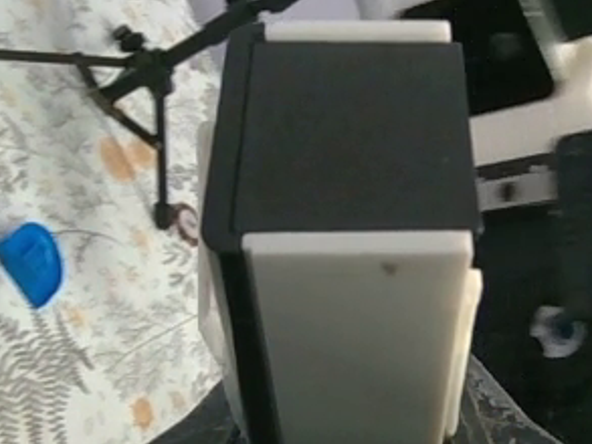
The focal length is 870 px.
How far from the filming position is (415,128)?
7.8 centimetres

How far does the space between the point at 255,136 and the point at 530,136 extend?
18.3cm

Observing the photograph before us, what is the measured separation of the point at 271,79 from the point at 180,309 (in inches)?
24.60

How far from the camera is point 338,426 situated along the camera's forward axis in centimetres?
9.3

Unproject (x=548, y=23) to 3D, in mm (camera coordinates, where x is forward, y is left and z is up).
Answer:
(241, -71, 56)

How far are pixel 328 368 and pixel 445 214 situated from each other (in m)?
0.021

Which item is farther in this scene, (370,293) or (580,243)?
(580,243)

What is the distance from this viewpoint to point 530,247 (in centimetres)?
23.8

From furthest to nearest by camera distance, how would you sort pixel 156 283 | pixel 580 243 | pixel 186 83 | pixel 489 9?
pixel 186 83, pixel 156 283, pixel 489 9, pixel 580 243

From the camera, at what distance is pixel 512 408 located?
0.356 ft

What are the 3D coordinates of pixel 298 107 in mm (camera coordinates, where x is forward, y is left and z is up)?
(81, 0, 10)

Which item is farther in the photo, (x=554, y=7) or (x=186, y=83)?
(x=186, y=83)

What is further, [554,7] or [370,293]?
[554,7]

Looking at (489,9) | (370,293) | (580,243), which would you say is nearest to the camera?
(370,293)

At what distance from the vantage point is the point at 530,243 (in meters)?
0.239

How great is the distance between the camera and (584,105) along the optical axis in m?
0.241

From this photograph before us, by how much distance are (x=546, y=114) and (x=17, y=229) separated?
39.2 cm

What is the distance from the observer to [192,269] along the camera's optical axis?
0.736 metres

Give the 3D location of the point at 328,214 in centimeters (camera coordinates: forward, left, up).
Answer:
(7.4, -0.3, 0.1)

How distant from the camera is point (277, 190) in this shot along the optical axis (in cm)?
7.6

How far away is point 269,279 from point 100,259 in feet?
1.898

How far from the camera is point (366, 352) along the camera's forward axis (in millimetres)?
82

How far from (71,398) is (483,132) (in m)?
0.382
